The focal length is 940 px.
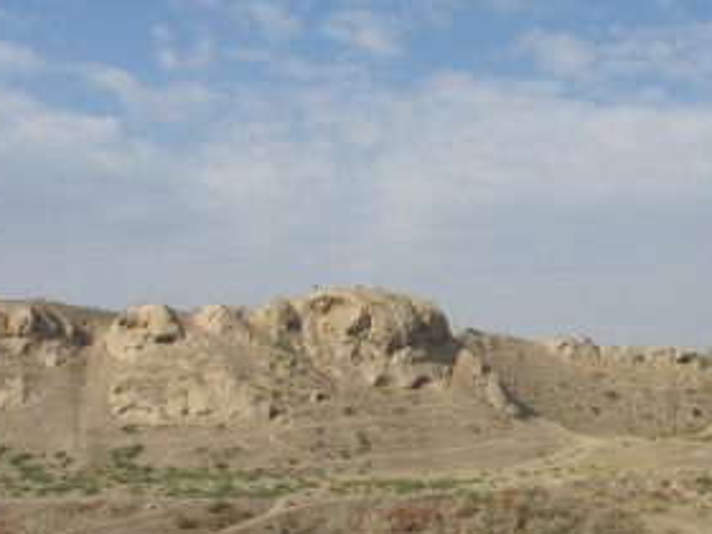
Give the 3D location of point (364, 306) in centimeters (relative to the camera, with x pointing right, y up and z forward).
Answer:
(49, -197, 4526)

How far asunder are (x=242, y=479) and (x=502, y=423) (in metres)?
13.7

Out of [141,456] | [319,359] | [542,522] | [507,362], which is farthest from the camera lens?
[507,362]

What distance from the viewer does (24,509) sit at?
26.7 m

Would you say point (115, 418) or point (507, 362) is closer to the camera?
point (115, 418)

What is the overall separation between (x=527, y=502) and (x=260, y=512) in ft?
26.1

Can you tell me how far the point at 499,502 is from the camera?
2730 centimetres

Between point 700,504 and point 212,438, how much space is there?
19.3m

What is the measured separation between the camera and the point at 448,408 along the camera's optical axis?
42488 millimetres

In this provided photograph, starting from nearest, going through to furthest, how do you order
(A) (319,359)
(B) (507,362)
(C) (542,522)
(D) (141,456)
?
1. (C) (542,522)
2. (D) (141,456)
3. (A) (319,359)
4. (B) (507,362)

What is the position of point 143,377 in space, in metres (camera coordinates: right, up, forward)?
(-9.01, -4.88, 41.54)

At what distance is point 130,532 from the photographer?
83.3 ft

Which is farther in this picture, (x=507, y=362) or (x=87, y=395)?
(x=507, y=362)

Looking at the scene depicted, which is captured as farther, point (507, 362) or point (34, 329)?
point (507, 362)

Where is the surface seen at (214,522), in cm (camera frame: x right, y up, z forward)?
(-385, -705, 2576)

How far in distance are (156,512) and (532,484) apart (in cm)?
1166

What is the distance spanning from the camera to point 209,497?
92.4ft

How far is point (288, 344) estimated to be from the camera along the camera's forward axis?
44408mm

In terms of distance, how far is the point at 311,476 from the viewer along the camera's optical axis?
34413 millimetres

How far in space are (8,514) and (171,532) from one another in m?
4.62

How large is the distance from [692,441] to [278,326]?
19952mm

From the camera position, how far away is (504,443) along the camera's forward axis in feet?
130

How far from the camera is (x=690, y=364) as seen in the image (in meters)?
58.4
